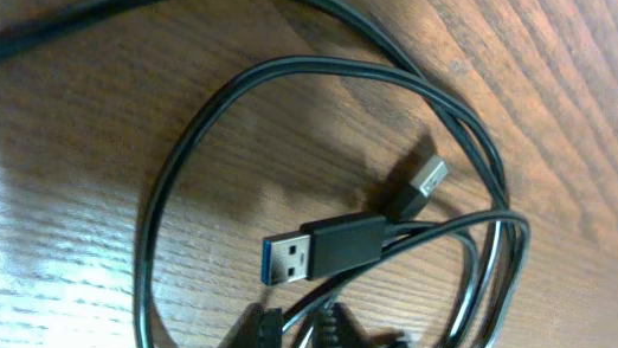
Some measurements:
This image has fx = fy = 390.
pixel (326,324) depth from viewpoint: 7.9 cm.
nearer item, pixel (565,188) vs pixel (220,195): Pixel (220,195).
pixel (1,56) distance from lens: 7.4 cm.
pixel (591,64) to pixel (1,56) dist: 20.5 cm.
pixel (116,85) depth value: 8.6 cm.
deeper object, pixel (140,174) vs pixel (591,64): Pixel (591,64).
spatial distance pixel (220,195) to pixel (565,188): 17.4 cm.
